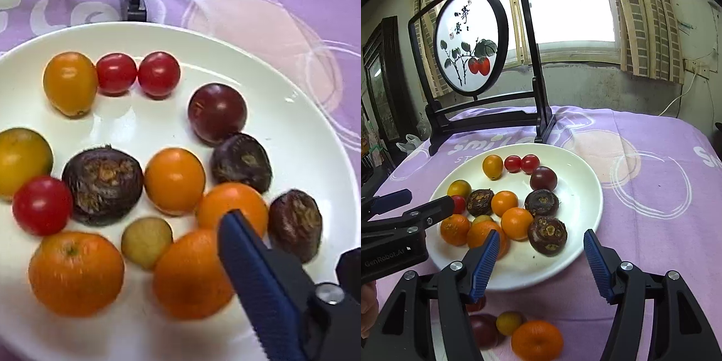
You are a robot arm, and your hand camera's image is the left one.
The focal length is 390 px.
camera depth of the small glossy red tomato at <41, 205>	7 inches
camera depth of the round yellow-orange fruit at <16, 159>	7 inches
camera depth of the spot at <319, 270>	8 inches
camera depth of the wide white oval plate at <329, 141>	10 inches
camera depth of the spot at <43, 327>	6 inches
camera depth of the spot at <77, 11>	13 inches
